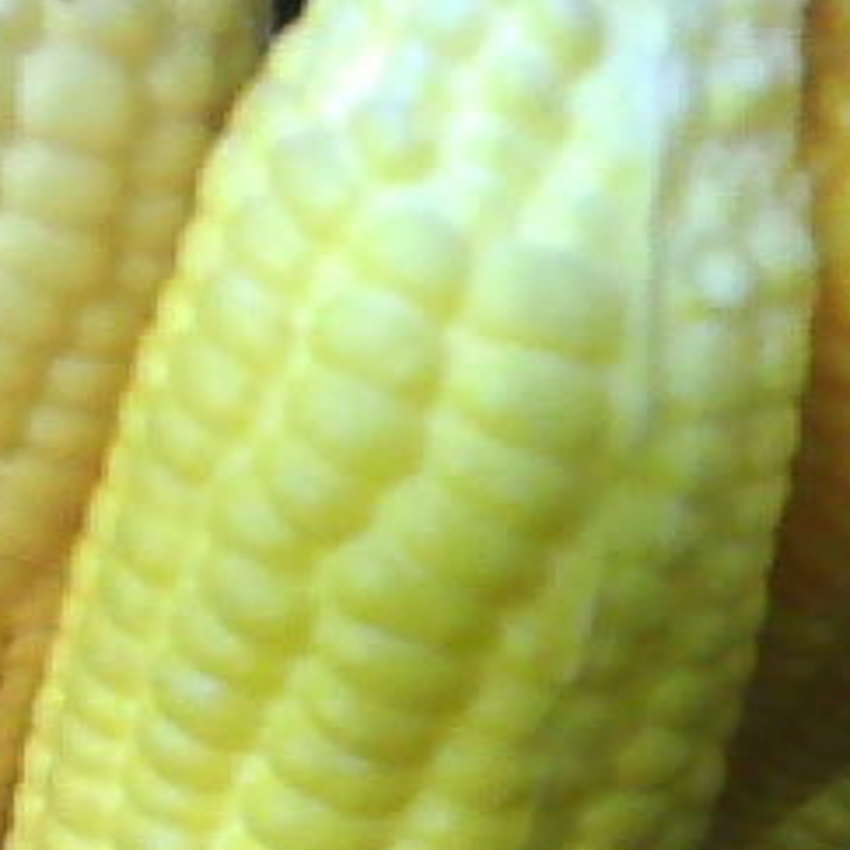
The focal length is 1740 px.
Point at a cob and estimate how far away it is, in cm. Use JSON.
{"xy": [414, 606], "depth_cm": 9.6}
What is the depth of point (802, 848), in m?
0.14
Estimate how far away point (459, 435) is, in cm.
9.3
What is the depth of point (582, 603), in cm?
9.7
